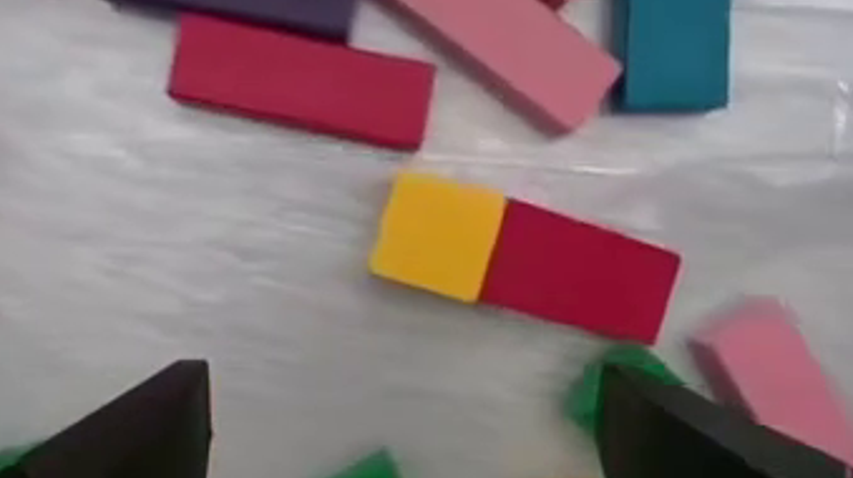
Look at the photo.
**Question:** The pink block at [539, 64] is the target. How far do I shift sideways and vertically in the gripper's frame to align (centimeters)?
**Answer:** The sideways and vertical offset from the gripper's axis to the pink block at [539, 64] is 4.6 cm to the right and 2.5 cm up.

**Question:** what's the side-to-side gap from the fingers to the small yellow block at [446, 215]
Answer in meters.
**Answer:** 0.018 m to the right to line up with the small yellow block at [446, 215].

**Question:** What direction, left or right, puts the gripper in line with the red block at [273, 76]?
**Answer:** My answer: left.

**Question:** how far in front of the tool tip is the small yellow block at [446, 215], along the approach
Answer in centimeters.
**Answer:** 11.5 cm.

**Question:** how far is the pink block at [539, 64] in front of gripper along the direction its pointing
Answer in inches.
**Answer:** About 5.6 in along the axis.

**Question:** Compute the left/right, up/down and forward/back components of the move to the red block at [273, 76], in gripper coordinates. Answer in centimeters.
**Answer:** In the end effector's own frame, reaching the red block at [273, 76] takes a move of 3.0 cm to the left, 2.1 cm up and 14.3 cm forward.

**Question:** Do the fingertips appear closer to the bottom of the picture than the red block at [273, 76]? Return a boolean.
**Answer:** True.

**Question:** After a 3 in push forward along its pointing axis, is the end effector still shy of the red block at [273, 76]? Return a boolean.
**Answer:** true

